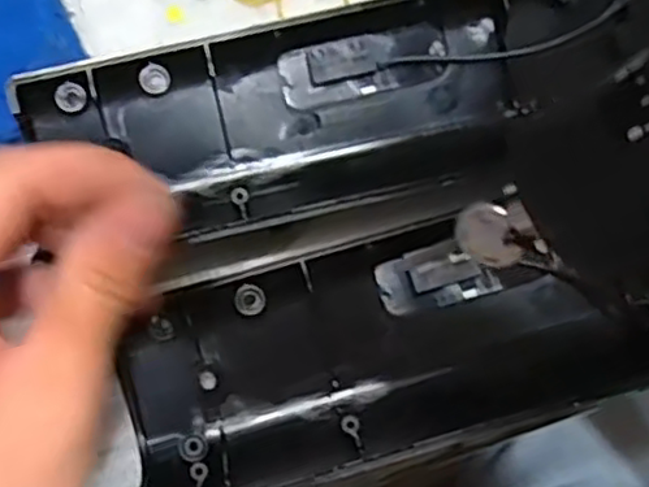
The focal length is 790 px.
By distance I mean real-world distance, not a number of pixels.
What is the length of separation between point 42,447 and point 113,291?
0.124ft

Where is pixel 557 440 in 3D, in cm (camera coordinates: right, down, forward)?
(14.0, 11.9, 51.1)

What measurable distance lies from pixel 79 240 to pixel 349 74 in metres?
0.134

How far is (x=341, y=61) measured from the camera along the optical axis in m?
0.281

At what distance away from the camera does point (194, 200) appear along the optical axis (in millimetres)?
283

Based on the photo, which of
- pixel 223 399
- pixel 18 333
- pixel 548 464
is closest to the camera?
pixel 18 333

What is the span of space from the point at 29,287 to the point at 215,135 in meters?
0.122

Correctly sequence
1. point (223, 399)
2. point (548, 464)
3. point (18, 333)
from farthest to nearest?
1. point (548, 464)
2. point (223, 399)
3. point (18, 333)

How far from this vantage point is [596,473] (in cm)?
49.7

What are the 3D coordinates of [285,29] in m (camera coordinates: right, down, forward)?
(-0.015, -0.080, 0.291)

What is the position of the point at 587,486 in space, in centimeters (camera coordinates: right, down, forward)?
(15.1, 14.0, 49.4)

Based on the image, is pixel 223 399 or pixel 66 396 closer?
pixel 66 396

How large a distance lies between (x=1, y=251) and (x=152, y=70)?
0.370 ft

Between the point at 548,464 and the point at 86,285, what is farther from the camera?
the point at 548,464

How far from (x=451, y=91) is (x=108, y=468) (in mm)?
180

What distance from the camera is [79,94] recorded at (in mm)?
267

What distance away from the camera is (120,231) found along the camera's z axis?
18.8 centimetres

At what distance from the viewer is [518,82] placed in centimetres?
29.0

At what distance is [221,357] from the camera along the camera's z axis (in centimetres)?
27.4

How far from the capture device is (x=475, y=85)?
292 millimetres

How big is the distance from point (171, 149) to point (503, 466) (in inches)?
12.98

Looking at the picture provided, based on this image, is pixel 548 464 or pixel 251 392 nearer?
pixel 251 392

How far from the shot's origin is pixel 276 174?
286 millimetres
